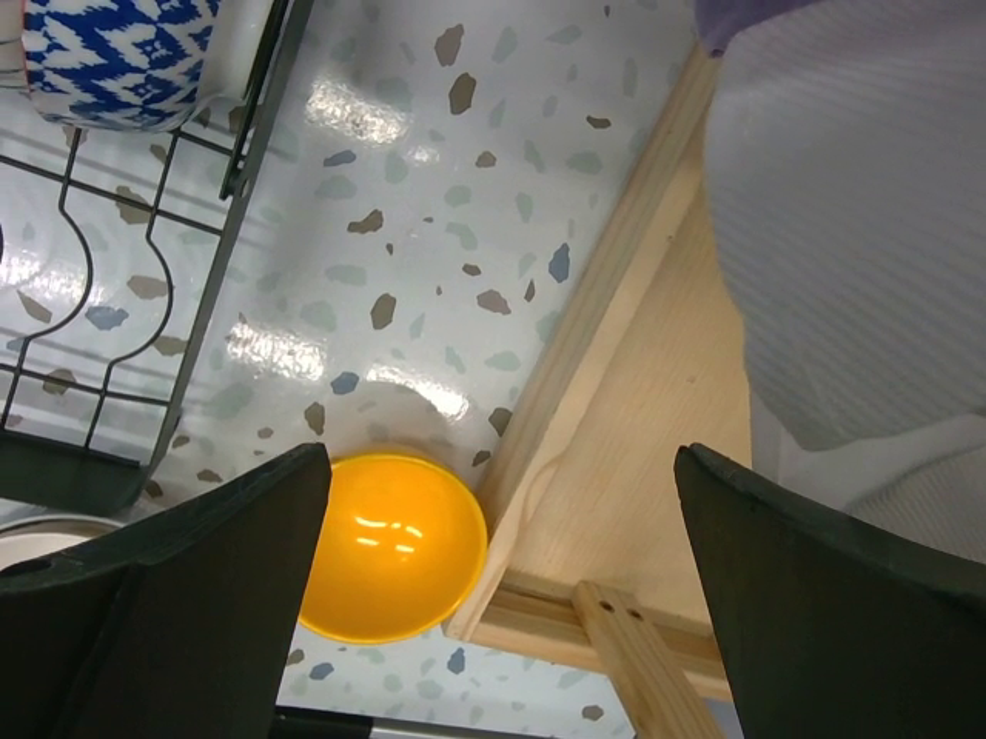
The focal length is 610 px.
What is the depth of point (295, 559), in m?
0.126
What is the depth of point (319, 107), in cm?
29.3
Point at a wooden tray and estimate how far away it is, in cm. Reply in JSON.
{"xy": [638, 377], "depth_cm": 37.2}
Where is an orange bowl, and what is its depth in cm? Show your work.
Pixel: (402, 542)
Edges: (379, 643), (420, 459)
Size in the image = sqrt((420 - 379)**2 + (643 - 459)**2) = 189 px
True size ~ 10.3 cm
Depth = focal length * true size / size in the image = 610 * 10.3 / 189 = 33.2 cm
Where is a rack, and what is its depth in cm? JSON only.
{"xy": [53, 473], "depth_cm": 28.6}
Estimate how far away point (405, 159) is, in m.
0.309
